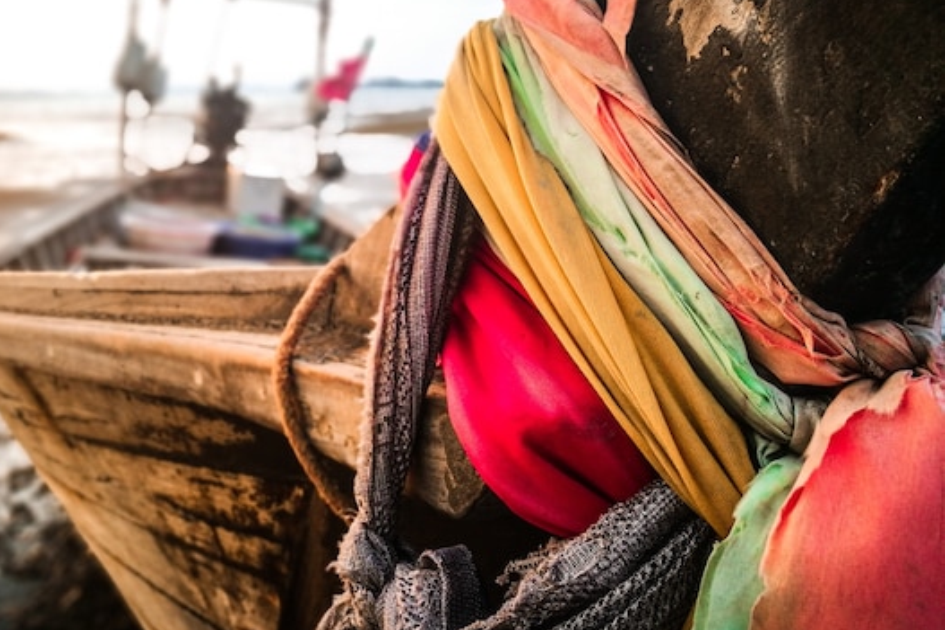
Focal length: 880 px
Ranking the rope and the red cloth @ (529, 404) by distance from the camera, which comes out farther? rope
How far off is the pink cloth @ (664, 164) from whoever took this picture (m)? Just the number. 0.656
